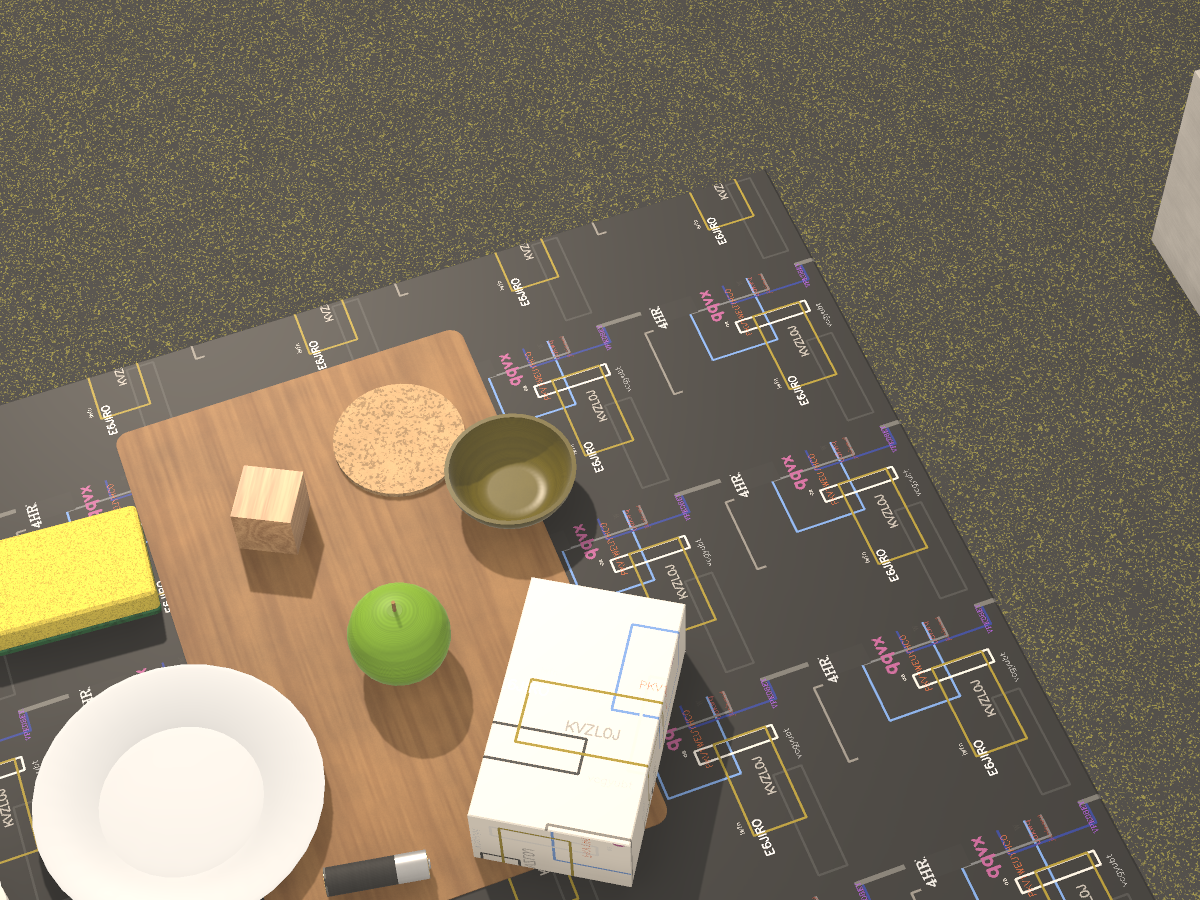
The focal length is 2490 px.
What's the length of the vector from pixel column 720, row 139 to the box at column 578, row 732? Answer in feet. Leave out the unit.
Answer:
4.1
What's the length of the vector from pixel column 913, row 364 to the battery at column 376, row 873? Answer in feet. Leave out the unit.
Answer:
3.7
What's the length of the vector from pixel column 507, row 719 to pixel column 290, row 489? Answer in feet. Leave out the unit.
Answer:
0.8
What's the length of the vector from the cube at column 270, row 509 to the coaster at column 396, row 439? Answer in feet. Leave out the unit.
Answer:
0.4
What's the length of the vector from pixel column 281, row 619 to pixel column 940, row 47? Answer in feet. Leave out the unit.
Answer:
4.4
